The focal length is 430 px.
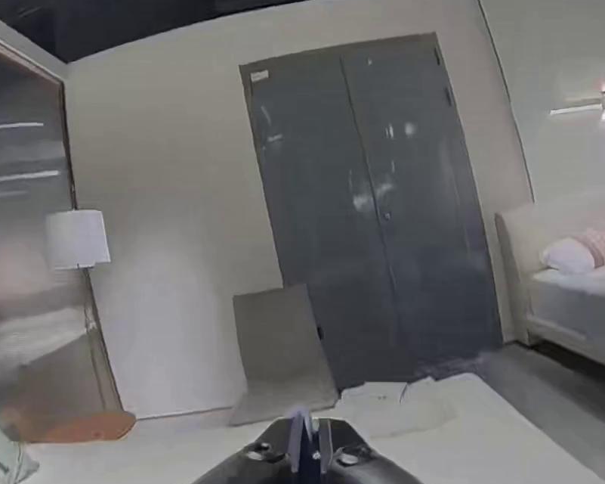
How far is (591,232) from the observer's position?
2360 millimetres

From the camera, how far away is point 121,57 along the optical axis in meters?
2.88

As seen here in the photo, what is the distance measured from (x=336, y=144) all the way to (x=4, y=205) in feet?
6.99

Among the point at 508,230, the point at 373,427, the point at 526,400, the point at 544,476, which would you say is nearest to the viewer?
the point at 544,476

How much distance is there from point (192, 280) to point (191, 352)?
503mm

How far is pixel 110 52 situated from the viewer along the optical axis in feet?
9.47

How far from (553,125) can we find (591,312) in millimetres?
1616

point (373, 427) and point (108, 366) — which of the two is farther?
point (108, 366)

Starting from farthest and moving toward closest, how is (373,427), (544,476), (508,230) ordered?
1. (508,230)
2. (373,427)
3. (544,476)

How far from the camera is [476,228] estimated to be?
283.9 cm

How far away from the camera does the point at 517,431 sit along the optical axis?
856mm

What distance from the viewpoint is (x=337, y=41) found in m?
2.84

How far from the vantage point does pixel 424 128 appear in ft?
9.31

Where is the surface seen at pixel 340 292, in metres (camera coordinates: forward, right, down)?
(2.867, 0.253, 0.339)

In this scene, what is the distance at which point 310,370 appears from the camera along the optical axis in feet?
6.29

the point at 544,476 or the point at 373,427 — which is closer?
the point at 544,476

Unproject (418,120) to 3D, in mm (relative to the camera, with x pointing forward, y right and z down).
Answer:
(2838, 800, -844)

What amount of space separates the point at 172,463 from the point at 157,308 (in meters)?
1.89

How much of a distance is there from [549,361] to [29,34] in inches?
183.65

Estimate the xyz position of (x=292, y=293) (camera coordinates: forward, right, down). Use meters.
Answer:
(2.026, -0.047, 0.245)

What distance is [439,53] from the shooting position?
111.17 inches

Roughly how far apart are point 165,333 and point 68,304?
69.2 cm
